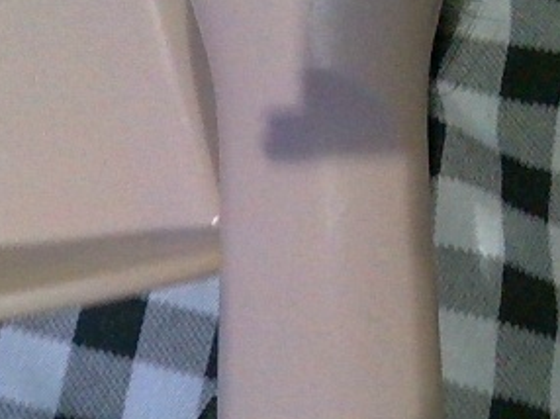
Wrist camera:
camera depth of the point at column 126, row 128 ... 128 millimetres.
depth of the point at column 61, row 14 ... 132 millimetres.
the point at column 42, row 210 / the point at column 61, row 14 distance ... 34 millimetres.
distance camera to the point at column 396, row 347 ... 76 millimetres.
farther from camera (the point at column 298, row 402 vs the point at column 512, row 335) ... The point at column 512, row 335.
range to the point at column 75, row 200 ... 124 millimetres.
